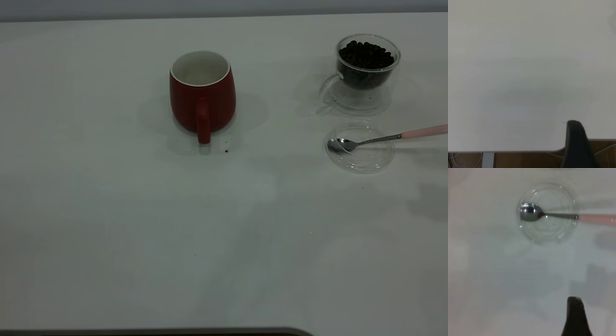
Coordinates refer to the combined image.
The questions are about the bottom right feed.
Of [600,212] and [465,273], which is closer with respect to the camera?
[600,212]

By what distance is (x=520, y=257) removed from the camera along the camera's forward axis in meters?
0.317

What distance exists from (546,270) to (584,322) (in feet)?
0.699

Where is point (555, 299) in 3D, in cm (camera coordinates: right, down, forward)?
(3.4, 6.8, 30.5)

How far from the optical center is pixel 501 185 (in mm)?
324

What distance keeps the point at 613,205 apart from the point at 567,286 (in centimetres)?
12.7

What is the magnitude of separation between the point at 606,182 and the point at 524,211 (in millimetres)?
120

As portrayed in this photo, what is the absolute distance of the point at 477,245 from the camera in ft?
1.091

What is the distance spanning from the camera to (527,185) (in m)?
0.315

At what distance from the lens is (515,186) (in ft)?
1.047

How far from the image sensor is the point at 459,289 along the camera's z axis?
1.116ft

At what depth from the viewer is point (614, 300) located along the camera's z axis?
0.940ft

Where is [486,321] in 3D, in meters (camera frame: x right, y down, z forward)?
(-0.069, 0.107, 0.330)

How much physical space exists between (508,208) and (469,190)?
0.228 feet

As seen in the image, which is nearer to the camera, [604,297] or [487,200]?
[604,297]

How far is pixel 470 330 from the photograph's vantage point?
336 mm
